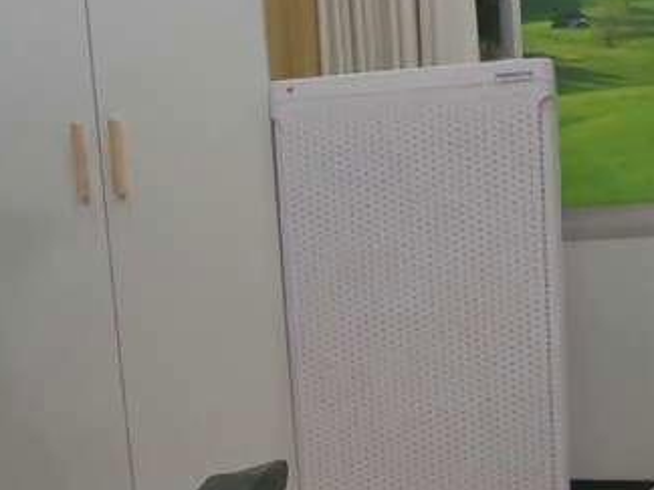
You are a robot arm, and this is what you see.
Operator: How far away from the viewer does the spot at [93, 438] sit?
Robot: 185 cm
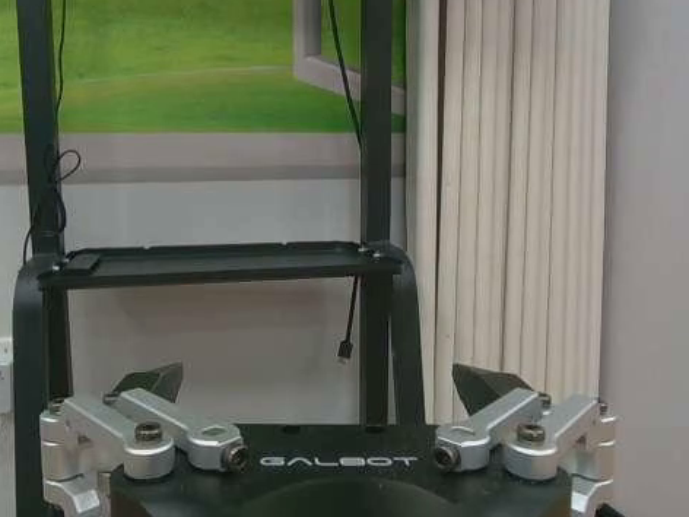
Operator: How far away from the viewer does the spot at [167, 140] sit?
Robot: 96 cm
